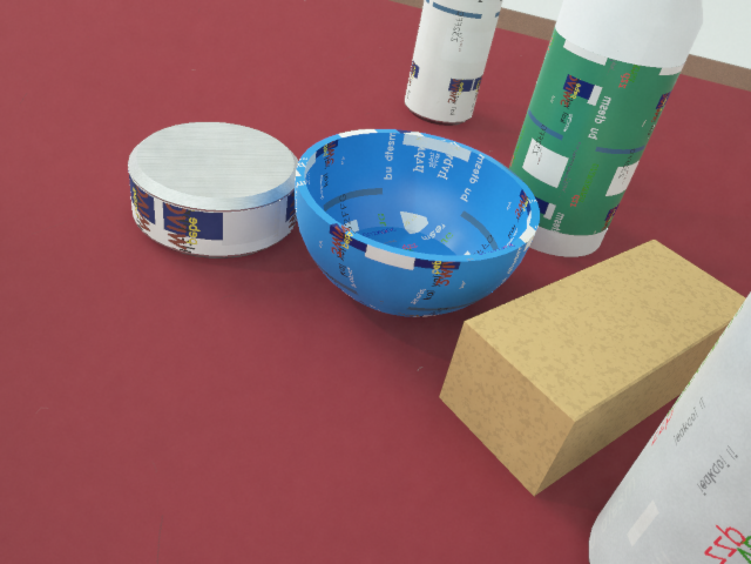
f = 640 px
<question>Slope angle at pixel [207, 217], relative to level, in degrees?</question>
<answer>about 90 deg</answer>
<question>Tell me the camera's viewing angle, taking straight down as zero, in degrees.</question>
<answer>about 52 deg</answer>
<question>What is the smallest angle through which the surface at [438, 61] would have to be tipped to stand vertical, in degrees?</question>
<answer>about 0 deg</answer>
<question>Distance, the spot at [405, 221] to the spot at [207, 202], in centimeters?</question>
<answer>about 10.8 cm</answer>
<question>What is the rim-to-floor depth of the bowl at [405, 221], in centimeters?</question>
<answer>about 4.6 cm</answer>
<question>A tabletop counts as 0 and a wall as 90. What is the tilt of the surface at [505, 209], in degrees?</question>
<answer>about 80 deg</answer>
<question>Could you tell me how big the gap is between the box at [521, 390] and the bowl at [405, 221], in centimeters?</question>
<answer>about 1.5 cm</answer>
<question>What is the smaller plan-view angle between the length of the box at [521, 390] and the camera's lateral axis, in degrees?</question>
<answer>about 37 deg</answer>
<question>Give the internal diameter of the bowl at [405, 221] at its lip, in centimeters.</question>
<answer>about 10.4 cm</answer>
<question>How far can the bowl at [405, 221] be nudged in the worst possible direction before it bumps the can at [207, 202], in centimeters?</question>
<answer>about 0.8 cm</answer>
